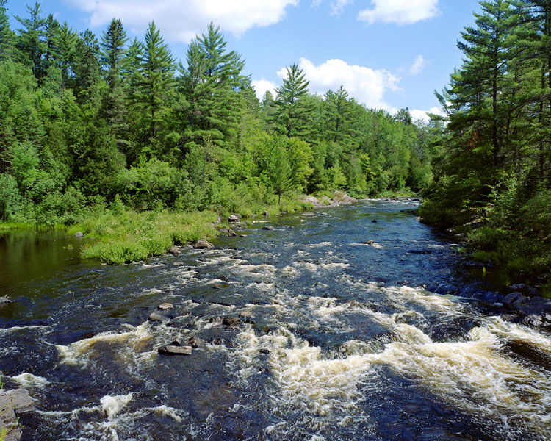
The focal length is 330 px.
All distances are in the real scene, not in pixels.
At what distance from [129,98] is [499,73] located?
41019 millimetres

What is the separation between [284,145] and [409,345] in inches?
1876

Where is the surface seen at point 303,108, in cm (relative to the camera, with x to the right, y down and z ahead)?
(581, -2301, 6756)

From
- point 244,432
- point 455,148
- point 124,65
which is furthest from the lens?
point 124,65

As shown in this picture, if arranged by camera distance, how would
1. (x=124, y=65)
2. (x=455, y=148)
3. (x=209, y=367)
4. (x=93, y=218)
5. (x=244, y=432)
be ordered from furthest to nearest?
1. (x=124, y=65)
2. (x=455, y=148)
3. (x=93, y=218)
4. (x=209, y=367)
5. (x=244, y=432)

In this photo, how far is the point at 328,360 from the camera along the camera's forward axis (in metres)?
9.37

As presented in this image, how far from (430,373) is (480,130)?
25971 millimetres

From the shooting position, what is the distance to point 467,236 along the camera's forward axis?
24312 mm

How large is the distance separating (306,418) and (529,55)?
2205 cm

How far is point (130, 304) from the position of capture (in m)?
13.2

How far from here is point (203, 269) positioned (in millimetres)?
18312

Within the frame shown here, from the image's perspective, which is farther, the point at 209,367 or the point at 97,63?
the point at 97,63

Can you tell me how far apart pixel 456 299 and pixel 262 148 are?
4366 cm

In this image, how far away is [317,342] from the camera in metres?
10.2

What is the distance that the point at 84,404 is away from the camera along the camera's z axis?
7.37 metres

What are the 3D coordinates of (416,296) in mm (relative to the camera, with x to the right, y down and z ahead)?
(6105, 3282, 14203)

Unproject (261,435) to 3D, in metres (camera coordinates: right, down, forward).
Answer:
(-0.29, 4.33, 6.63)

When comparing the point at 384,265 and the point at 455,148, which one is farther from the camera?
the point at 455,148

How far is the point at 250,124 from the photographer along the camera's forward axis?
198 ft

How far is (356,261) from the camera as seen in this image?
20.2 metres

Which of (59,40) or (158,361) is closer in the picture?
(158,361)

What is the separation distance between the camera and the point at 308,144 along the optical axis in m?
66.2

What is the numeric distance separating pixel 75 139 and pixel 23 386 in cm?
3709
